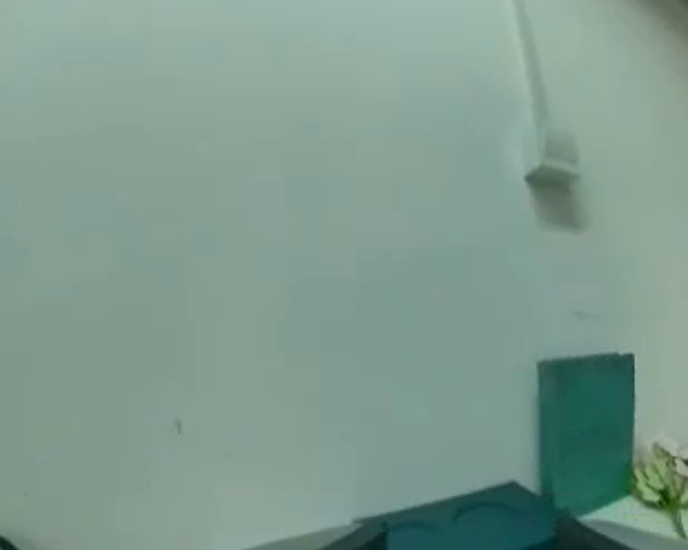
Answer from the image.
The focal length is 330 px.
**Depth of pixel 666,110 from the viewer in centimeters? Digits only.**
57.7

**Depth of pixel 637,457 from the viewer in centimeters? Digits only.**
33.2

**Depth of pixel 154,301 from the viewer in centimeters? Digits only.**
38.7

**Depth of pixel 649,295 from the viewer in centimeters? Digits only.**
45.9

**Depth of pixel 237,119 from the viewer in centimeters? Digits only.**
43.9

